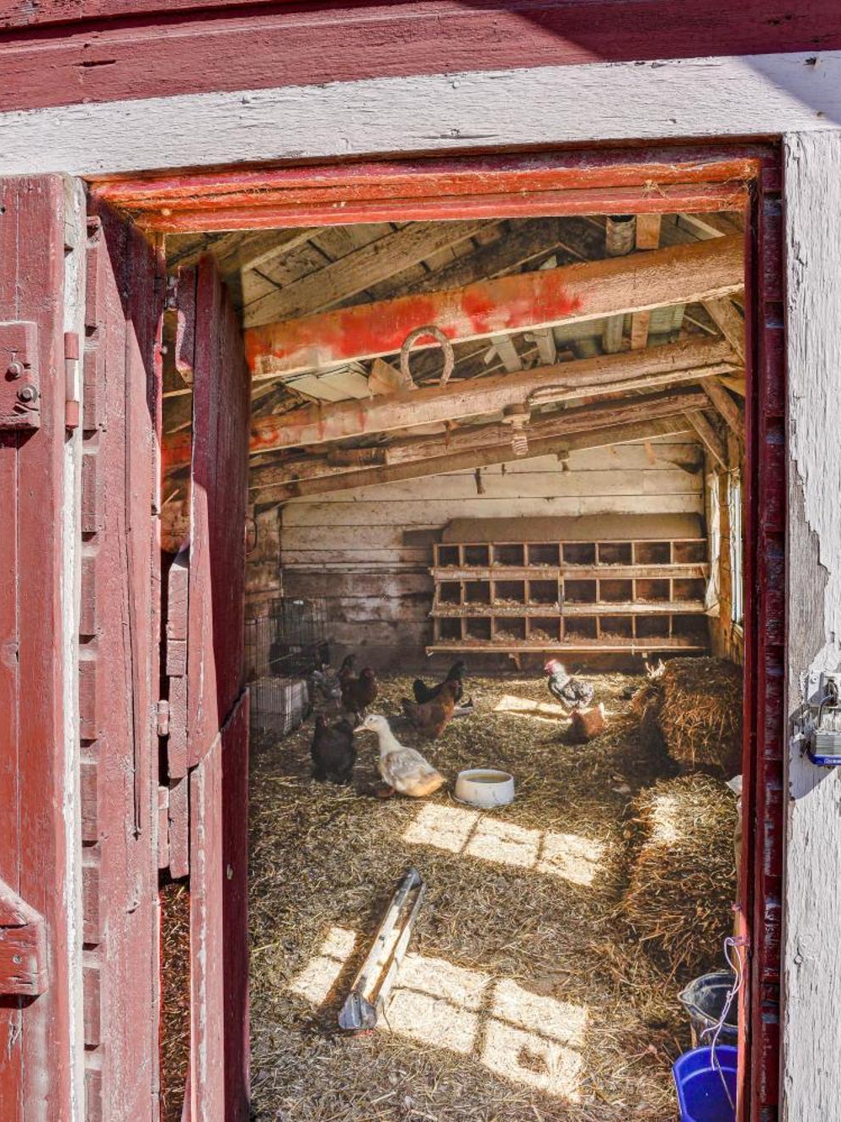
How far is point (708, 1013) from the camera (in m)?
3.262
